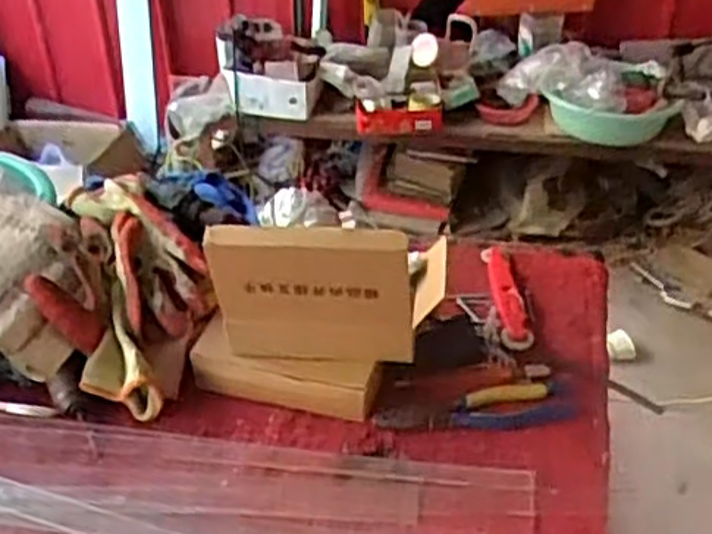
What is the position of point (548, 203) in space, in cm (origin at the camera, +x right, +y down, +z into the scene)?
(61.4, -20.4, 281.4)

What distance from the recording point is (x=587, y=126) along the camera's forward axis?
7.960 feet

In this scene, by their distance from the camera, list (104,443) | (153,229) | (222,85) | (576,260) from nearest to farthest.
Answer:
(104,443) < (153,229) < (576,260) < (222,85)

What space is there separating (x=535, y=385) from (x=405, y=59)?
6.952 ft

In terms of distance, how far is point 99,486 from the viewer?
32.06 inches

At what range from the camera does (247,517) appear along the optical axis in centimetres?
78.6

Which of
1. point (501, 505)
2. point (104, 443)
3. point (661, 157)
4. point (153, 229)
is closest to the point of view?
point (501, 505)

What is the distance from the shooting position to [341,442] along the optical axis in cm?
86.4

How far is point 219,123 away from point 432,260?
2044 mm

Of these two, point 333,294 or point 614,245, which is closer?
point 333,294

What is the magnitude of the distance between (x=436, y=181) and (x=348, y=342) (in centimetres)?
201.2

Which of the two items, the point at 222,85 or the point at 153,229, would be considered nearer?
the point at 153,229

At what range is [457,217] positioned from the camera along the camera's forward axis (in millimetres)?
2911

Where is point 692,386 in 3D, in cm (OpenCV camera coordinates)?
(85.6, 30.5, 223.7)

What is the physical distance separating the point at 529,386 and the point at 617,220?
81.72 inches

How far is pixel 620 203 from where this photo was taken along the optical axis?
2773mm

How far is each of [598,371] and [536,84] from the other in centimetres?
182.0

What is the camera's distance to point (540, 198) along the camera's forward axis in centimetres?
281.9

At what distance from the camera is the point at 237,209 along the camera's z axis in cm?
113.8

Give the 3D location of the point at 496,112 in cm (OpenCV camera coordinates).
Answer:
(42.9, -47.1, 268.4)

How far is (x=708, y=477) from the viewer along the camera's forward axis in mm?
1894

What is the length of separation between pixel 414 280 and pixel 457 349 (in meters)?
0.087
